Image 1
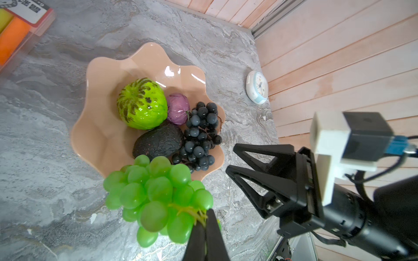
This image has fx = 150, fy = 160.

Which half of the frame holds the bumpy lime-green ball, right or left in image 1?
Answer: left
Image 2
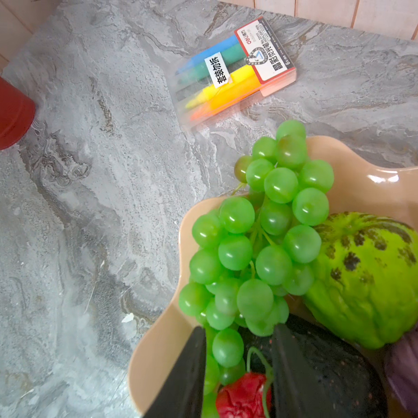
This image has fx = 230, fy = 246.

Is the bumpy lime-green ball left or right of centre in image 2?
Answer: right
